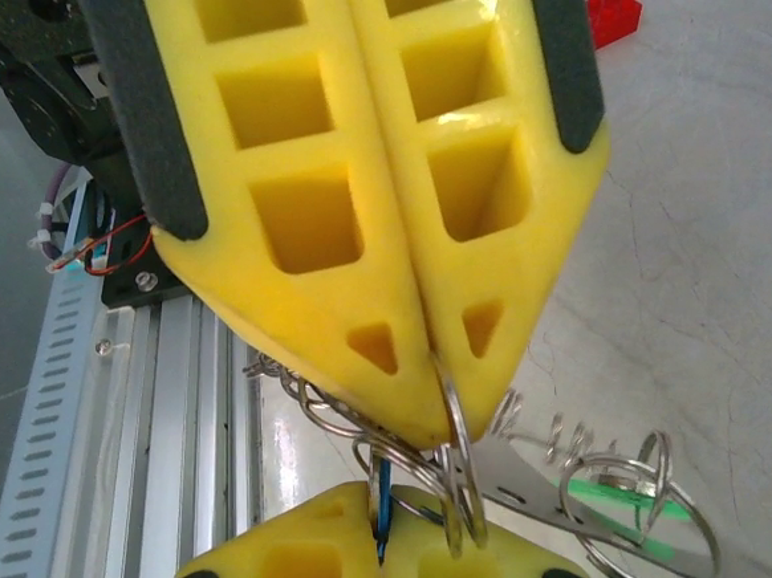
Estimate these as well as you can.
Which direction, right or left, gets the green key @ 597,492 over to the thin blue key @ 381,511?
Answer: Left.
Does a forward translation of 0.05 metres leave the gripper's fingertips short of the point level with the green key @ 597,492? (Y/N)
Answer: Y.
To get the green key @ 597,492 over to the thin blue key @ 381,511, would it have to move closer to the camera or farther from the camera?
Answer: Closer.
